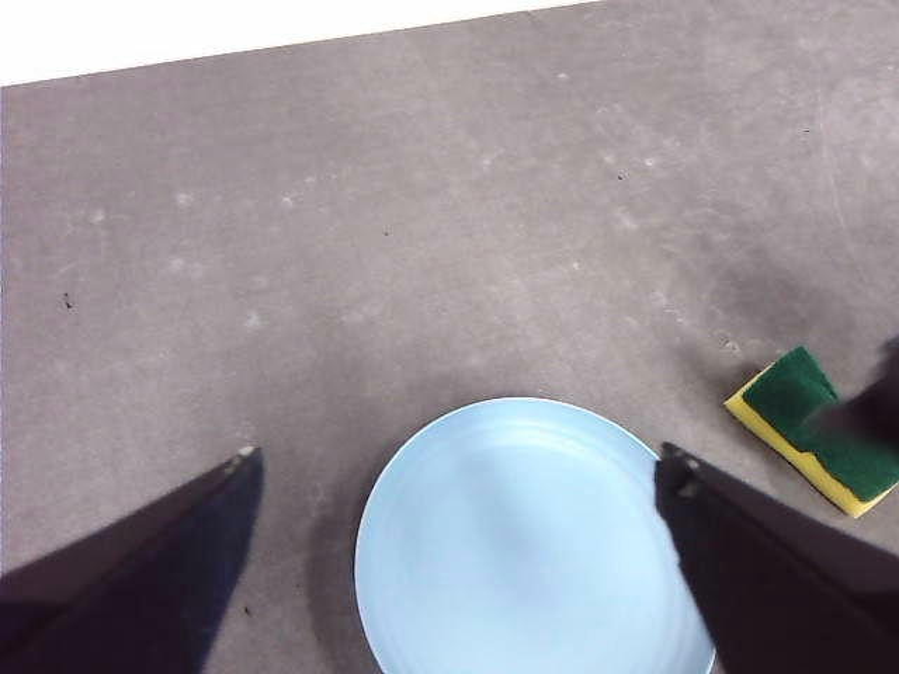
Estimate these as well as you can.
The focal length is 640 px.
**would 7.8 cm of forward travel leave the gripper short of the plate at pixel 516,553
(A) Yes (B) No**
A

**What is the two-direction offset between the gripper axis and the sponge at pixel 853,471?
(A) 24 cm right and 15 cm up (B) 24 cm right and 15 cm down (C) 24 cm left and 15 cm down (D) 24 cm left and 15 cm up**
B

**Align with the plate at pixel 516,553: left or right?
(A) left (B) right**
B

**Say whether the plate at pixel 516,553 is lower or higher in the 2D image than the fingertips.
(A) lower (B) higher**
A

